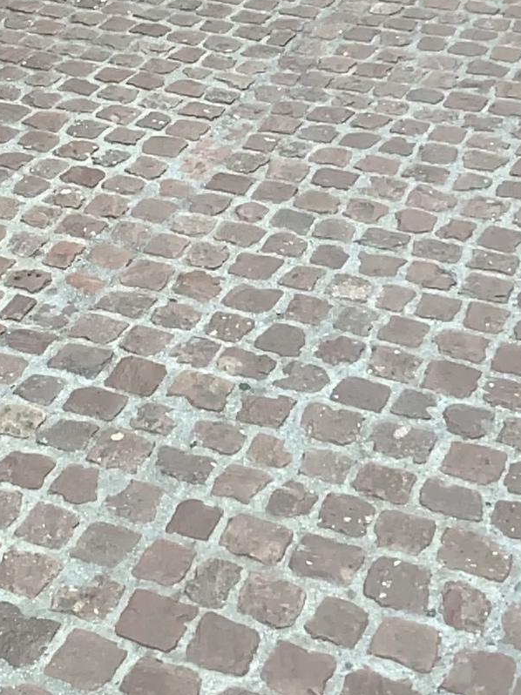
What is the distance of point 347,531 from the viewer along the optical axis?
2.26 metres

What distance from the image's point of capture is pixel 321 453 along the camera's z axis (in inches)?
95.3

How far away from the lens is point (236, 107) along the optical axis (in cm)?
353

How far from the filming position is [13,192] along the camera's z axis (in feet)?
10.3

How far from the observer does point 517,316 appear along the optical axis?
276 cm

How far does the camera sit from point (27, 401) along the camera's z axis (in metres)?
2.54

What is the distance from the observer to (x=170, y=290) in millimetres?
2830

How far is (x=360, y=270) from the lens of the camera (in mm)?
2895

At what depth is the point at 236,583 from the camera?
2.17m

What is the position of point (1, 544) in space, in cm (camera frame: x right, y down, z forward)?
(-41, 31, 223)
